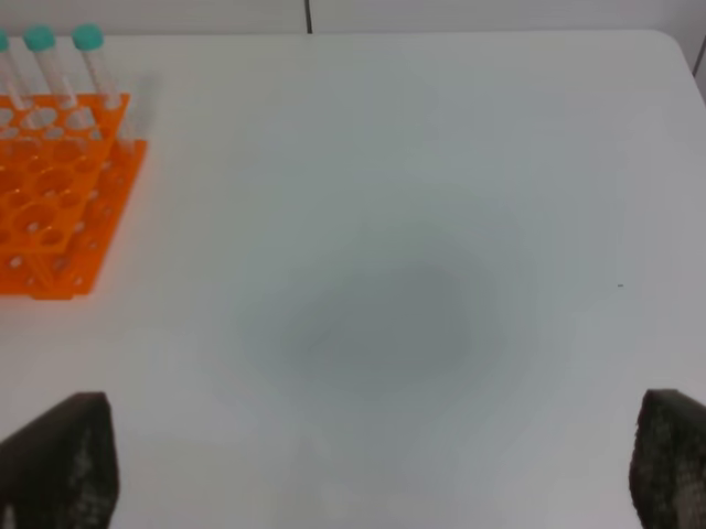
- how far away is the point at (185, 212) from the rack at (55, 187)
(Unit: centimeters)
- 9.3 cm.
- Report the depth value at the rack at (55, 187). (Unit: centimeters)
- 48.7 cm.
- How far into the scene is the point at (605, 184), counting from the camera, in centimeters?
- 53.5 cm.
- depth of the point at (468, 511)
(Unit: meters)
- 0.370 m.
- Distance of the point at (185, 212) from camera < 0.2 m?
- No.
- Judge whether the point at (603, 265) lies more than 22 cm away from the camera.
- Yes.
